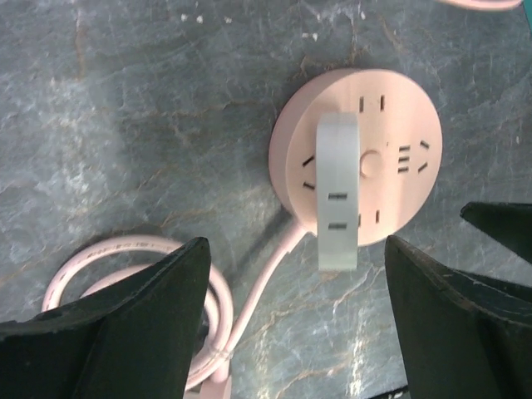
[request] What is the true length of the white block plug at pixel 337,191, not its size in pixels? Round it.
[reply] 7 cm
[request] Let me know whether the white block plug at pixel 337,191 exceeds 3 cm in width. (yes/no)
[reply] no
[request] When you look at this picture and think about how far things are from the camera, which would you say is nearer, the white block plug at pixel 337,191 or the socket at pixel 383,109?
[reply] the white block plug
